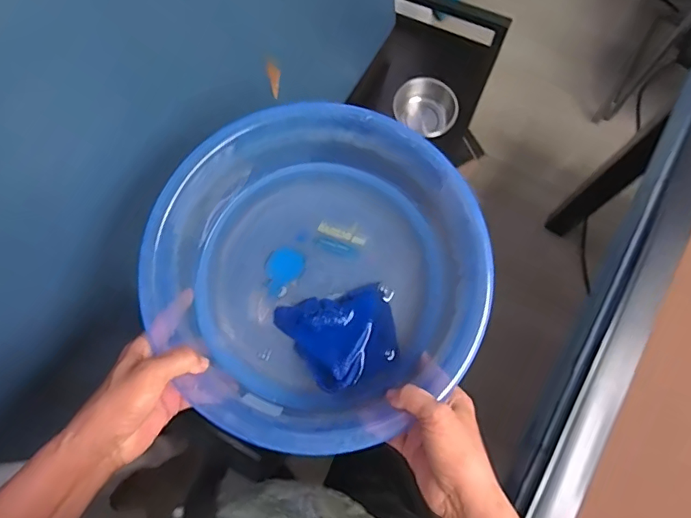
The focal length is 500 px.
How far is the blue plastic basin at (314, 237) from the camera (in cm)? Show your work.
Opposite edges: (136, 279), (495, 279)
Physical size ~ 36.4 cm
Size in the image = 495 - 136 = 359 px
Depth = focal length * physical size / size in the image = 500 * 36.4 / 359 = 50.7 cm
